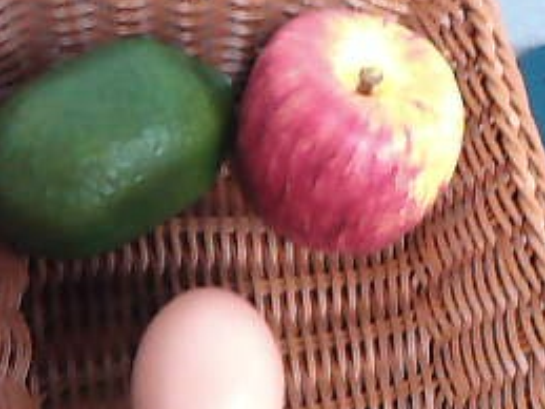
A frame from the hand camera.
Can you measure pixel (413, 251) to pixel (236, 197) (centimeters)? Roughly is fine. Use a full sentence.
distance from pixel (413, 251) to pixel (236, 197) is roughly 7 cm
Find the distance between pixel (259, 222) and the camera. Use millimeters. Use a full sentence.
Seen from the camera, pixel (259, 222) lies at a depth of 339 mm.
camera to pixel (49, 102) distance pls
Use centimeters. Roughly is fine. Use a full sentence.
In this image, the depth of pixel (49, 102) is roughly 28 cm.
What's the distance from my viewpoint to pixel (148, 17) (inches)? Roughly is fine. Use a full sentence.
Pixel (148, 17) sits 13 in from the camera.
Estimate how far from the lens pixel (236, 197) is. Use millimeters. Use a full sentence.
The camera sees pixel (236, 197) at a depth of 341 mm.
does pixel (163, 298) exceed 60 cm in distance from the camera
No.
